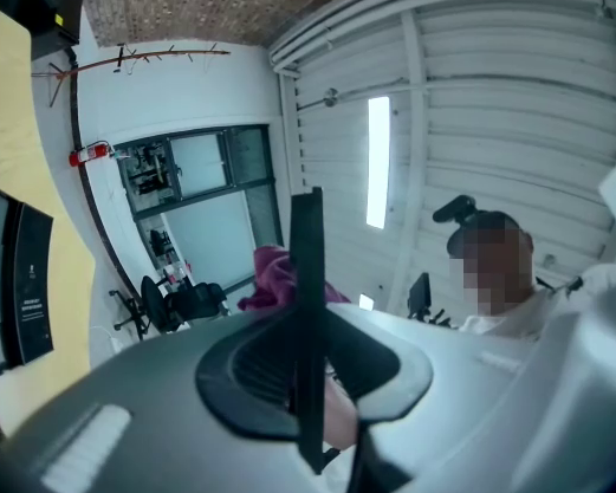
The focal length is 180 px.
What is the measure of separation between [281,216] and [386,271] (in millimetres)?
1922

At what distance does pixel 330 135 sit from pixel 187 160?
6.256 ft

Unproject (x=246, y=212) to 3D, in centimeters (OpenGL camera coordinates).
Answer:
(-99.1, 53.9, -272.9)

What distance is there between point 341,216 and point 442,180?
136.3 cm

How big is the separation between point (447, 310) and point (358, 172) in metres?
1.92

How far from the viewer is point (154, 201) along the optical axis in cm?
178.0

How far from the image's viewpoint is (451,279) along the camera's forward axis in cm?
157.2

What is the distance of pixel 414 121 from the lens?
1.10 meters

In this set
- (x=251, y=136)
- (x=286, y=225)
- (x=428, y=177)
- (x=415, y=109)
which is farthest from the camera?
(x=286, y=225)

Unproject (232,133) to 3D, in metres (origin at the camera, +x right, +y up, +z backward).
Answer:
(-1.091, 1.595, -2.099)

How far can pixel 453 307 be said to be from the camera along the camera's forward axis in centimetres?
165.9

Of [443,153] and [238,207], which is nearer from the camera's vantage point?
[443,153]

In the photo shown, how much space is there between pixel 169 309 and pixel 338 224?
95.18 inches

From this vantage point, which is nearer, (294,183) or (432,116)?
(432,116)

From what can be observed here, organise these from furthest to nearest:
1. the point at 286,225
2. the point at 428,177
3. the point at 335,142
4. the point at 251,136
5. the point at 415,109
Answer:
1. the point at 286,225
2. the point at 251,136
3. the point at 335,142
4. the point at 428,177
5. the point at 415,109

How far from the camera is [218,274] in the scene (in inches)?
108.34

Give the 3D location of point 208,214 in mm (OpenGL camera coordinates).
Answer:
(-1429, 430, -2326)

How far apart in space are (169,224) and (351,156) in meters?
2.50

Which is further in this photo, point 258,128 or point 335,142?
point 258,128

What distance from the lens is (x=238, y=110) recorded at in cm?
181.1

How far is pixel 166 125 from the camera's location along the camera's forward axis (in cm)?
138.4

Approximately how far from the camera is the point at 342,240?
2609mm

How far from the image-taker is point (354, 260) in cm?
258.8
